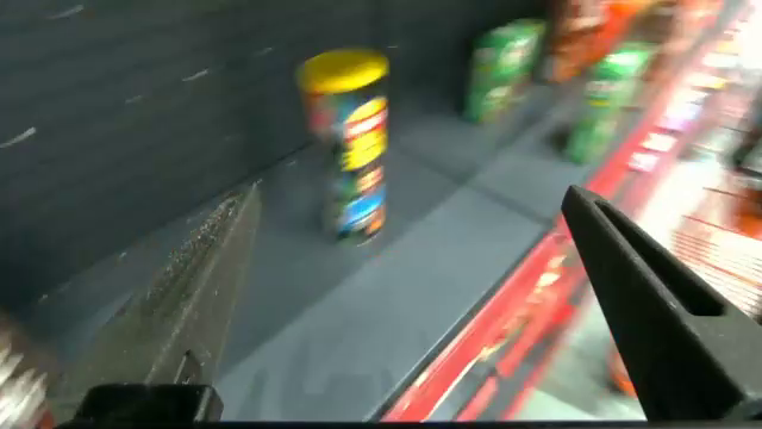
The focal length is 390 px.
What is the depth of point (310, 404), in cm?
32.7
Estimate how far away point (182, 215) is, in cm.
44.5
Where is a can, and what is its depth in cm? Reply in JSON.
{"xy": [339, 76], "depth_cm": 32.6}
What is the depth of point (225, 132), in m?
0.42
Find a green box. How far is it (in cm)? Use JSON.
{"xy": [506, 47], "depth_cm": 56.6}
